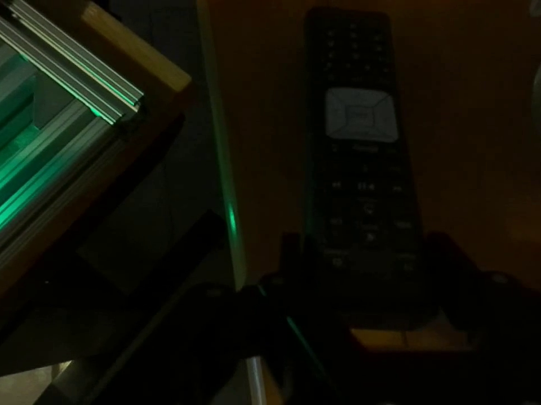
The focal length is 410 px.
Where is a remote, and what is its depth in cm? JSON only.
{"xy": [363, 229], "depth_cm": 15.1}
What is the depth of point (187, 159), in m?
1.126
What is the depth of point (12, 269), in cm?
32.6
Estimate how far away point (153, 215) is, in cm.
108.5
